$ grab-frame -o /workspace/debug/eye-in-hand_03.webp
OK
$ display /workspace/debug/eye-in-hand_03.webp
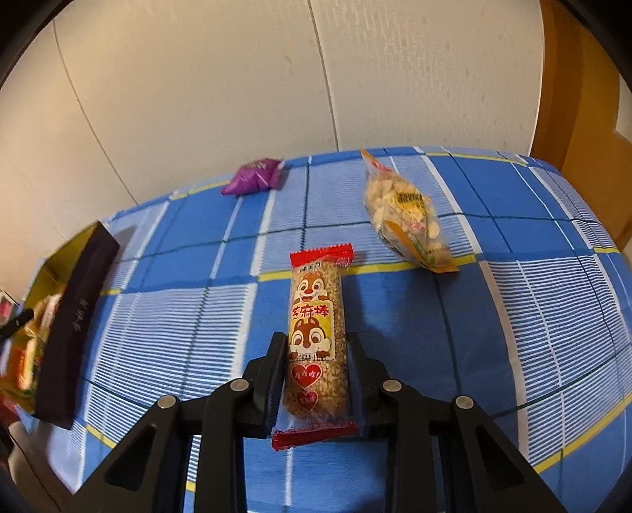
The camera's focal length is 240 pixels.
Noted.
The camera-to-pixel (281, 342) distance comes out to 107 millimetres.
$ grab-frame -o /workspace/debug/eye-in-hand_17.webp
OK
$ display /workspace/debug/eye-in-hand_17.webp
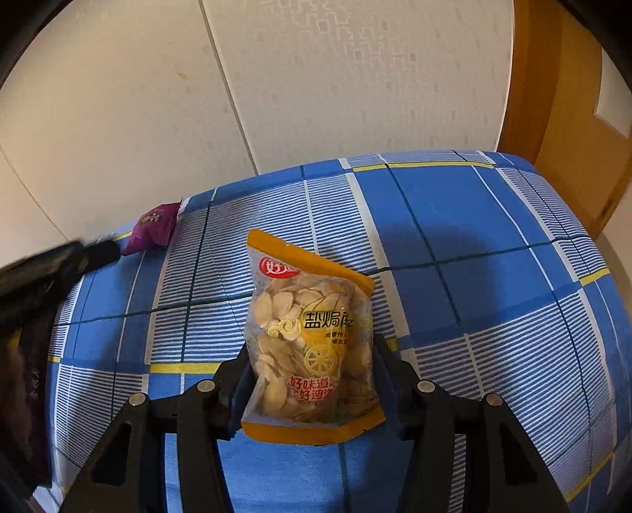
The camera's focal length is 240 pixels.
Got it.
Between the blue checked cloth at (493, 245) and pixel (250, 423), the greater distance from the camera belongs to the blue checked cloth at (493, 245).
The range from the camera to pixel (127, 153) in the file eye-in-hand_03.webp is 293 millimetres.
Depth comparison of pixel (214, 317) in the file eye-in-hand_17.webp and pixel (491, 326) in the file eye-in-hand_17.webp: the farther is pixel (214, 317) in the file eye-in-hand_17.webp.
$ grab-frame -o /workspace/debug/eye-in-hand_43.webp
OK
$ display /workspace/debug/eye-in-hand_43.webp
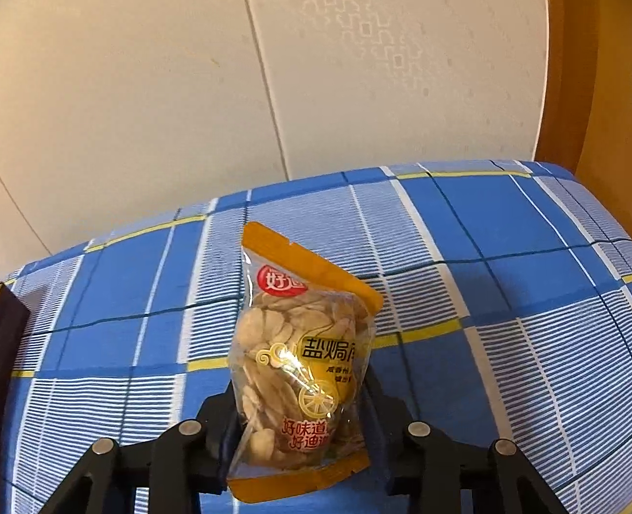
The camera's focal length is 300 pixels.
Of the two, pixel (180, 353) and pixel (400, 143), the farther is pixel (400, 143).
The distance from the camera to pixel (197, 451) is 63 millimetres.
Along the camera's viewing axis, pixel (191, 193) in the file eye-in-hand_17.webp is 286 millimetres out.
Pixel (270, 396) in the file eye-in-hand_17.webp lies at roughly 84 millimetres from the camera.
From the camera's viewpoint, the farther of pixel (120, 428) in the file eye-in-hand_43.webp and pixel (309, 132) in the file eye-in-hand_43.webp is pixel (309, 132) in the file eye-in-hand_43.webp.
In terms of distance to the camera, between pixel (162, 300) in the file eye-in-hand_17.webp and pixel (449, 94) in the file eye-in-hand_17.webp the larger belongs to pixel (449, 94) in the file eye-in-hand_17.webp.
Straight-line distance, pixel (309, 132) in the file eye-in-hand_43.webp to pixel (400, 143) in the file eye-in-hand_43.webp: 109 millimetres.
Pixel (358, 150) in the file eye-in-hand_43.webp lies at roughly 337 millimetres from the camera.
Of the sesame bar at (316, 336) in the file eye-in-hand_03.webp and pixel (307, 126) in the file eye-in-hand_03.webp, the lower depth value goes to the sesame bar at (316, 336) in the file eye-in-hand_03.webp.
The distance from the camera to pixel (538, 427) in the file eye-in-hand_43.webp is 109 millimetres.
